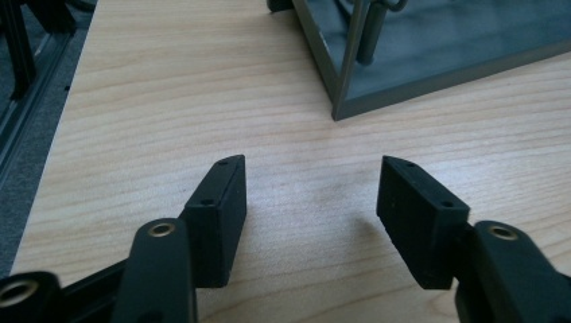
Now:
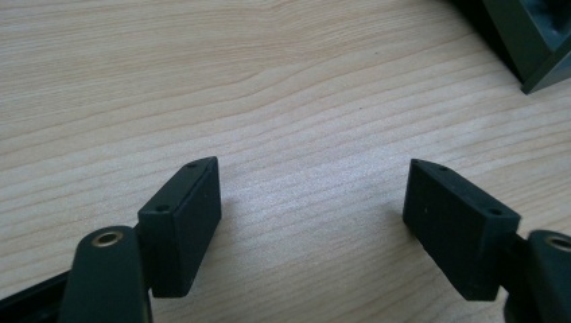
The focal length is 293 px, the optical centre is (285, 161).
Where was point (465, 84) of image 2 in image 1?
out of view
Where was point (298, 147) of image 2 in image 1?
[457, 105]
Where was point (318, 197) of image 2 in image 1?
[479, 142]
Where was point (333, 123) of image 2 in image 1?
[483, 91]
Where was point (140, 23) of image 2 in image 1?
out of view
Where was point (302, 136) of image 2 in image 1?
[459, 98]
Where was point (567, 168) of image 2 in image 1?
out of view
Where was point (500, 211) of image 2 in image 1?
on the gripper
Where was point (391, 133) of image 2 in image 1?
[533, 106]
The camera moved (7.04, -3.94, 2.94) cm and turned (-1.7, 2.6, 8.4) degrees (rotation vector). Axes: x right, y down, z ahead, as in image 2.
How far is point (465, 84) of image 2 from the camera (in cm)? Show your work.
Match in image 1: out of view, so can't triangulate
Depth ≈ 14.0 cm
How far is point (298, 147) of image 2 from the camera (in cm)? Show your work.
Match in image 1: (457, 105)
Lens distortion: small
With the camera's turn undone = (457, 105) rotated by (1.7, -2.6, -8.4) degrees = (430, 74)
Parallax in x = 430 − 298 = 132 px
Pixels from centre = 430 − 285 = 145 px
Depth = (focal length × move right − pixels from centre × move ahead) ÷ parallax = (293 × 7.04 − 145 × 2.94) ÷ 132 = (2062.72 − 426.3) ÷ 132 = 1636.42 ÷ 132 = 12.4 cm
